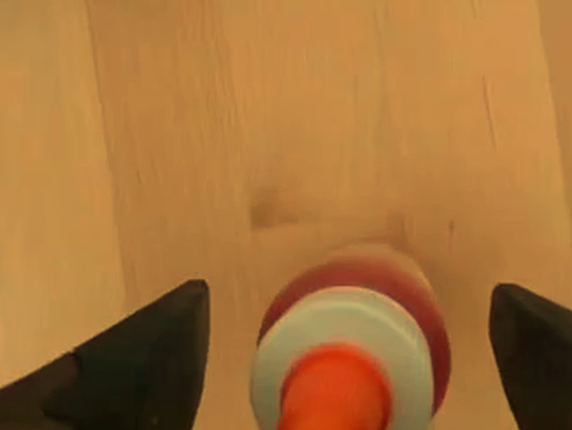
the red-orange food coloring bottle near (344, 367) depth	8 cm
